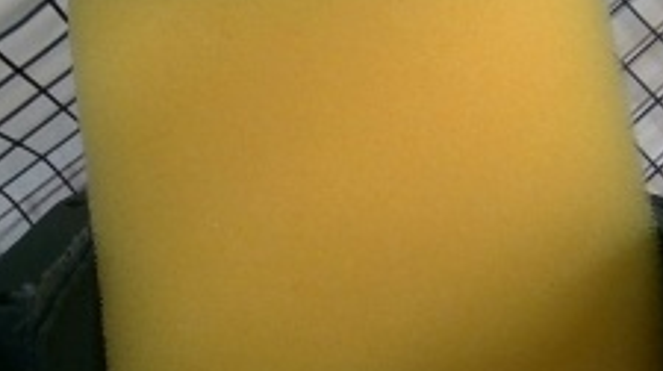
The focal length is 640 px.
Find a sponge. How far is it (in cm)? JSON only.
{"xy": [352, 237], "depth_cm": 7.7}
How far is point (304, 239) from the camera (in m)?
0.077
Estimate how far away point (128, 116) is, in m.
0.077
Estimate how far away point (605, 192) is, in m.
0.080
